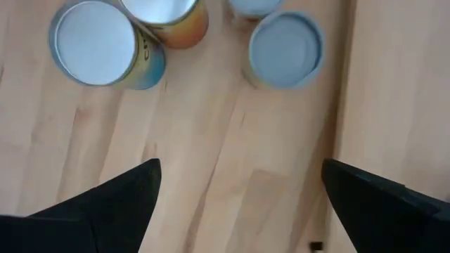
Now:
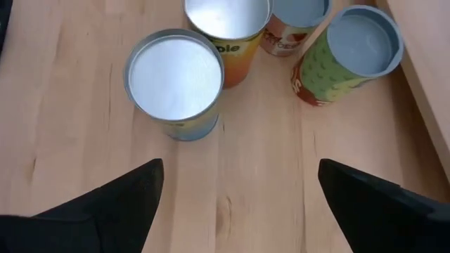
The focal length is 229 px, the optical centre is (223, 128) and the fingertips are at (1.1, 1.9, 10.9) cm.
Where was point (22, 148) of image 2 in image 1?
out of view
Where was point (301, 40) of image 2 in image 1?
[255, 22]
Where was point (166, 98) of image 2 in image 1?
[93, 60]
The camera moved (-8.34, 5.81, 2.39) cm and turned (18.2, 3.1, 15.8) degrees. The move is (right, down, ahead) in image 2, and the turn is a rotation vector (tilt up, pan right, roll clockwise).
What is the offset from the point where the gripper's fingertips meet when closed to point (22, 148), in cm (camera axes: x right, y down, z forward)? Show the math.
Match in image 1: out of view, so can't triangulate
Depth by eye ≈ 22.9 cm
Right of the camera ≈ -20.3 cm
Down from the camera ≈ 2.1 cm
Offset = (right, down, depth) − fingertips = (-20.3, 2.1, 22.9) − (1.1, 1.9, 10.9) = (-21.4, 0.2, 12.0) cm
If I closed now, would that point be between the fingertips? no
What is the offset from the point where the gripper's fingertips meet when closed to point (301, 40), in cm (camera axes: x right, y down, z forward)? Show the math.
Match in image 1: (255, 22)
Lens distortion: small
Corrected for the turn = (255, 22) rotated by (-18.2, -3.1, -15.8) degrees = (222, 98)
Disparity in x = 222 − 301 = -79 px
Pixels from centre = 222 − 223 = -1 px
Depth = (focal length × move right − pixels from centre × move ahead) ÷ disparity = (229 × (-8.34) − (-1) × 2.39) ÷ (-79) = (-1909.86 − (-2.39)) ÷ (-79) = -1907.47 ÷ (-79) = 24.1 cm
Right of the camera ≈ 8.4 cm
Down from the camera ≈ -9.3 cm
Offset = (right, down, depth) − fingertips = (8.4, -9.3, 24.1) − (1.1, 1.9, 10.9) = (7.3, -11.2, 13.2) cm
If I closed now, would that point be between the fingertips? no
